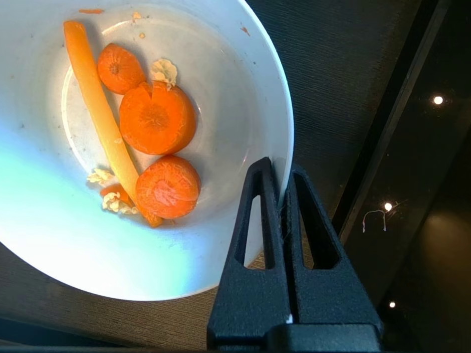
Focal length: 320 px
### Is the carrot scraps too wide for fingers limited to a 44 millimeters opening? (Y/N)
N

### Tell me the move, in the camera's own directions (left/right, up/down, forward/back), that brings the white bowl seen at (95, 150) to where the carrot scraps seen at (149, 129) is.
30 millimeters to the right, 8 millimeters up, 11 millimeters back

